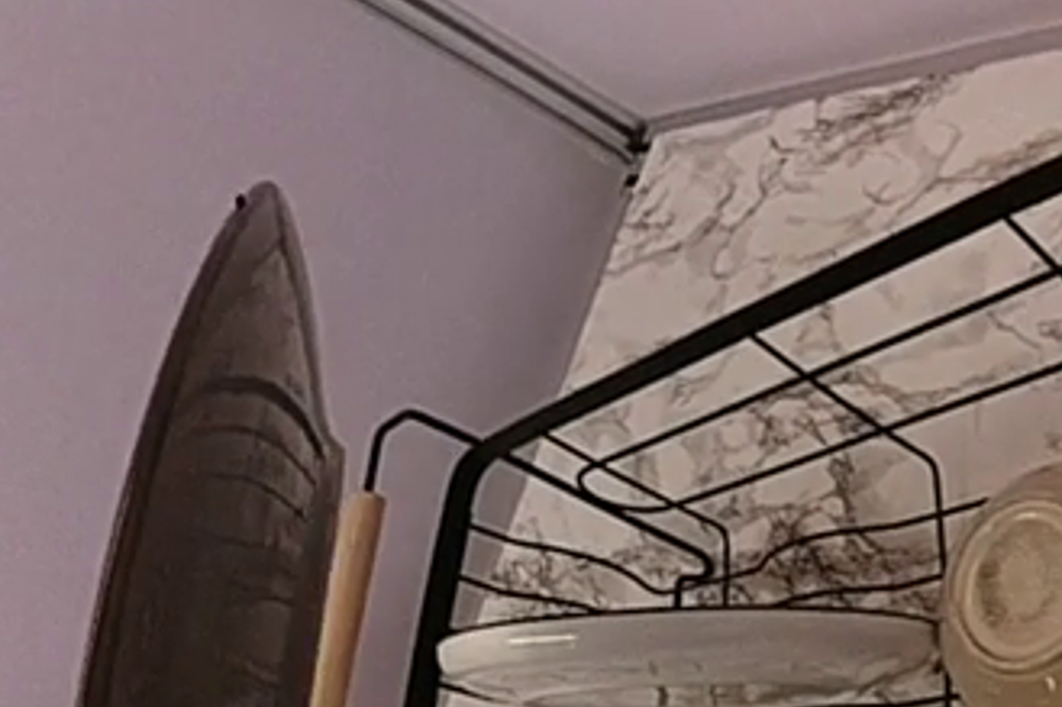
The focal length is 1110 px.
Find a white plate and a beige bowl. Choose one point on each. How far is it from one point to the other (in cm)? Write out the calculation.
White plate: at (640, 666), depth ~ 36.0 cm
Beige bowl: at (1057, 640), depth ~ 32.4 cm
Gap across the image ~ 13.1 cm
Depth gap = 36.0 - 32.4 = 3.6 cm
Straight-line distance = sqrt(gap across the image**2 + depth gap**2) = sqrt(13.1**2 + 3.6**2) = 13.6 cm
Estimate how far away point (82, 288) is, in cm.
66.8
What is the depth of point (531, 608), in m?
0.72
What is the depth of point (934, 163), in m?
0.59
